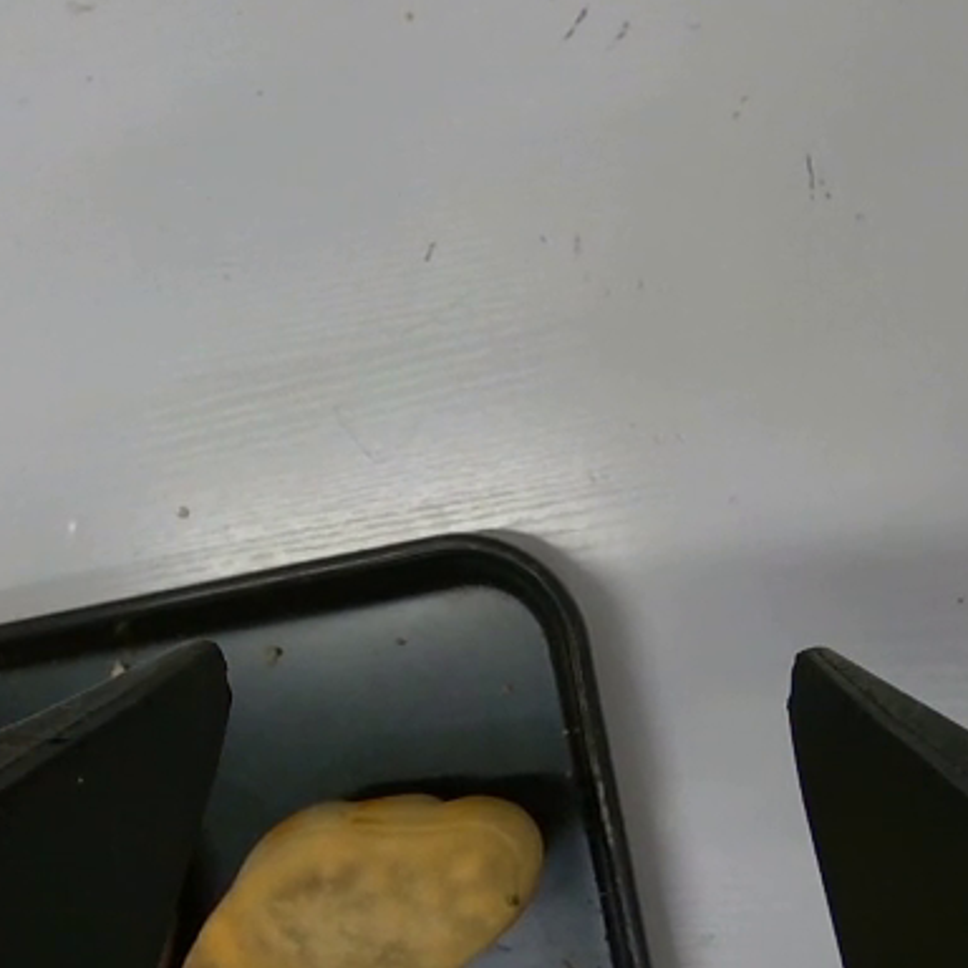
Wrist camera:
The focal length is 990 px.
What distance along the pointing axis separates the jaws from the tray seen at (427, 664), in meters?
About 0.090 m along the axis.
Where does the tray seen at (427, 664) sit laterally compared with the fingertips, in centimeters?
That's 3.1 cm left.
